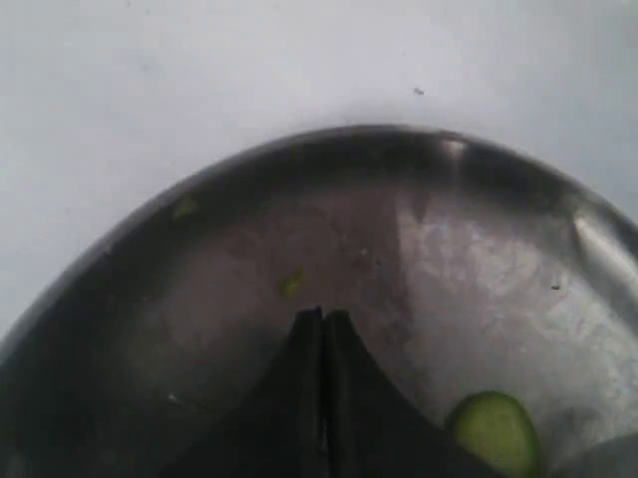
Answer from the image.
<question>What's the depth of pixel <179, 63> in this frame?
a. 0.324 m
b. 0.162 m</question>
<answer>b</answer>
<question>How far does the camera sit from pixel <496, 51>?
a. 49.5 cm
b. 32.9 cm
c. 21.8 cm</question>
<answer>c</answer>
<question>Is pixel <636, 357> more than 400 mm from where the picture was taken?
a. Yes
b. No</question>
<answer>b</answer>
